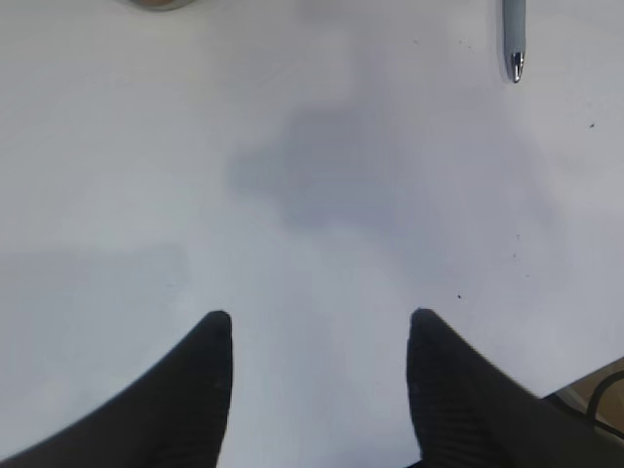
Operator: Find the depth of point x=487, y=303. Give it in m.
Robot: 0.254 metres
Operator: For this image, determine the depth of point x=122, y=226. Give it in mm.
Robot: 233 millimetres
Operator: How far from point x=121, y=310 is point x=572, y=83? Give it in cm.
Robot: 27.1 centimetres
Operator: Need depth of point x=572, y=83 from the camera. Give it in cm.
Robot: 27.5 centimetres
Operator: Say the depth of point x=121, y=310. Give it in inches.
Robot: 9.0 inches
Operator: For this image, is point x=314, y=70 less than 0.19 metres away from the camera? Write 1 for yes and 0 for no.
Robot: 0
